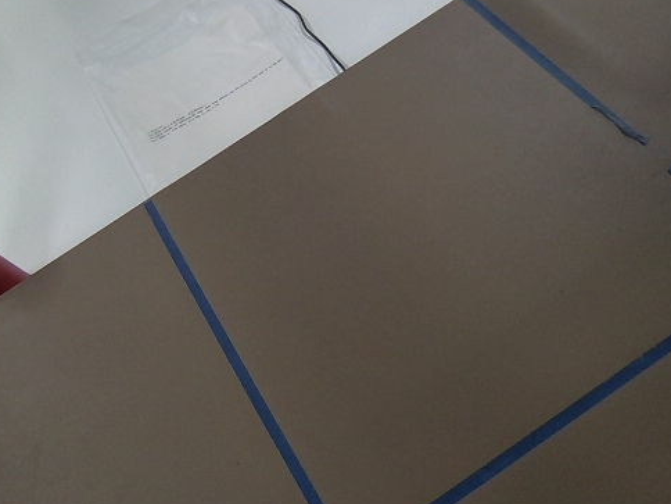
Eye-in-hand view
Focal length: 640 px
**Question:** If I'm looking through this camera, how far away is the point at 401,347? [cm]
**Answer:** ~53.8 centimeters

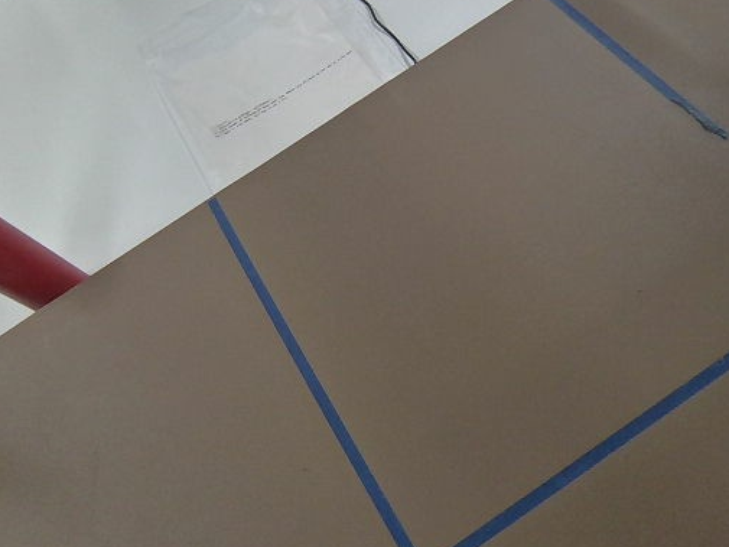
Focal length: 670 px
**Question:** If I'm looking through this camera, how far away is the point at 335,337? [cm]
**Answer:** ~57.5 centimeters

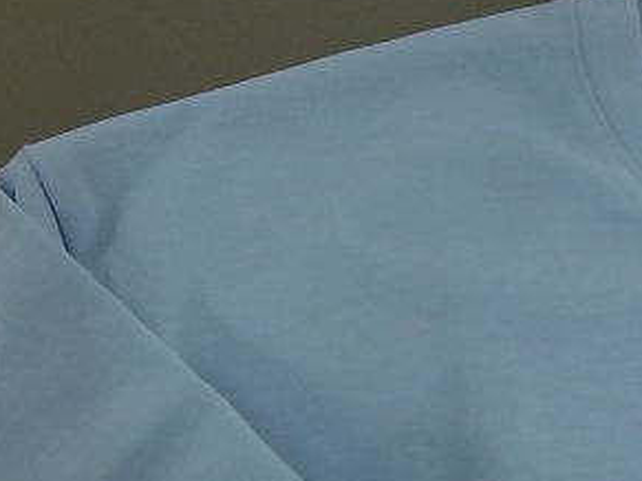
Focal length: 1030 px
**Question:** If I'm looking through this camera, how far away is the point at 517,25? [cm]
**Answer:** ~28.3 centimeters

